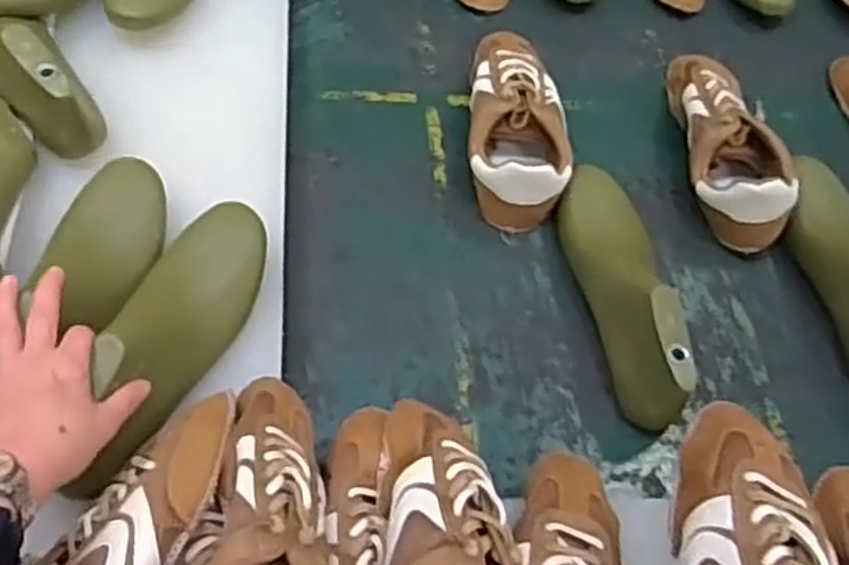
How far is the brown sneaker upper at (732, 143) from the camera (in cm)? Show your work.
Opposite edges: (679, 55), (769, 248)
True size: about 21.5 cm
Size in pixels = sqrt((769 - 679)^2 + (248 - 55)^2) = 213 px
Focal length: about 820 px
Distance = focal length * true size / size in pixels = 820 * 21.5 / 213 = 82.8 cm
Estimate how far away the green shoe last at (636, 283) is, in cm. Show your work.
Opposite edges: (583, 163), (675, 425)
True size: about 24.4 cm
Size in pixels = sqrt((675 - 583)^2 + (425 - 163)^2) = 278 px
Distance = focal length * true size / size in pixels = 820 * 24.4 / 278 = 72.0 cm
